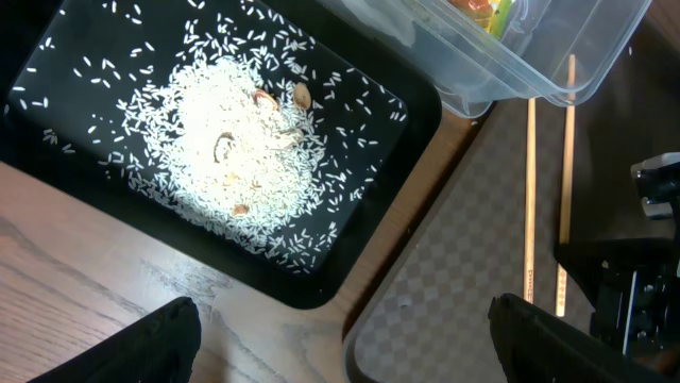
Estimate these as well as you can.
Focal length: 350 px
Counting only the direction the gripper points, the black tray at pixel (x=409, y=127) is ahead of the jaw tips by 203 mm.
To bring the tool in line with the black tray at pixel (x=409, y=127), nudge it right.
